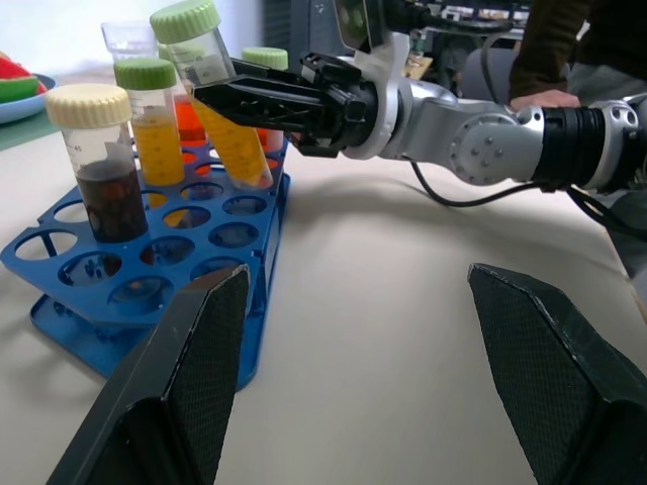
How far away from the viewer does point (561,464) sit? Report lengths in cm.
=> 6.4 cm
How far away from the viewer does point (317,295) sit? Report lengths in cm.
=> 24.8 cm
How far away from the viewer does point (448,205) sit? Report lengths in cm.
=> 35.3 cm
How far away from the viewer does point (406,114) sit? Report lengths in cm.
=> 28.9 cm
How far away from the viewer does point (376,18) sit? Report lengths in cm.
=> 24.5 cm
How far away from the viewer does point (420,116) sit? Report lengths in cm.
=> 29.4 cm
